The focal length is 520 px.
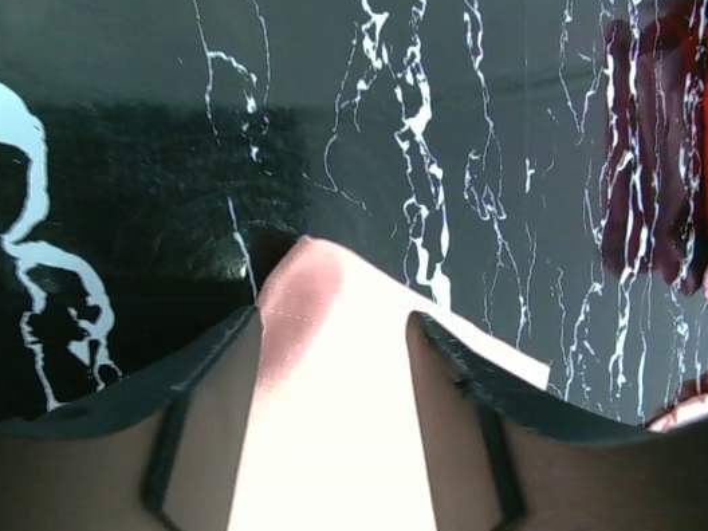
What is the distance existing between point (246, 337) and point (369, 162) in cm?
7.7

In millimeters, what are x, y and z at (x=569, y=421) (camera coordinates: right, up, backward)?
(30, -22, -74)

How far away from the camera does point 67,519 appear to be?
0.175ft

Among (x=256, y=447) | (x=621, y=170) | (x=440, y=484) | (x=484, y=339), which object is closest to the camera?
(x=440, y=484)

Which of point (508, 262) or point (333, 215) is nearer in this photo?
point (333, 215)

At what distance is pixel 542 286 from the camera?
10.59 inches

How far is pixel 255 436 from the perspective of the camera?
6.17 inches

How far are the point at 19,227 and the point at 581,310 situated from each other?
281mm

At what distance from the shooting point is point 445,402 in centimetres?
9.8

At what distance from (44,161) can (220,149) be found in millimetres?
44

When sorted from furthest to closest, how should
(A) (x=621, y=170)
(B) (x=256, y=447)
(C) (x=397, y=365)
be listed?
(A) (x=621, y=170) → (C) (x=397, y=365) → (B) (x=256, y=447)

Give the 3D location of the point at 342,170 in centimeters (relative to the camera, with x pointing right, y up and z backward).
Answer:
(-0.4, 3.1, -17.0)

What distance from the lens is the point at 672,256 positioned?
1.321 ft

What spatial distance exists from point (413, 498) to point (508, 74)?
0.184 meters

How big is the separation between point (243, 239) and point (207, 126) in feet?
0.106

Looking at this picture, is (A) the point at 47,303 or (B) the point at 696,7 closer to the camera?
(A) the point at 47,303

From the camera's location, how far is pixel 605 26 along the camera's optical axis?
0.952ft

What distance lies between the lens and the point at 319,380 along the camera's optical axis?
0.171 metres

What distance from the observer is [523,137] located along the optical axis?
0.798 ft

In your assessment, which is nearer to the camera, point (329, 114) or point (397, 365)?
point (329, 114)

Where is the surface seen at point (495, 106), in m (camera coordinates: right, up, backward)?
(0.061, 0.068, -0.225)

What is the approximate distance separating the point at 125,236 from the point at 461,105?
0.466 ft

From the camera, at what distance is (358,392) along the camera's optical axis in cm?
18.4
